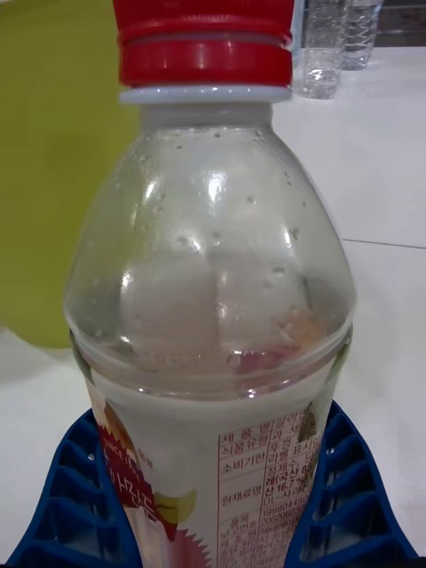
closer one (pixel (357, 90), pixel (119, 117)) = Pixel (119, 117).
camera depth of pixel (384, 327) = 281 millimeters.
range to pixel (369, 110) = 541 millimeters.
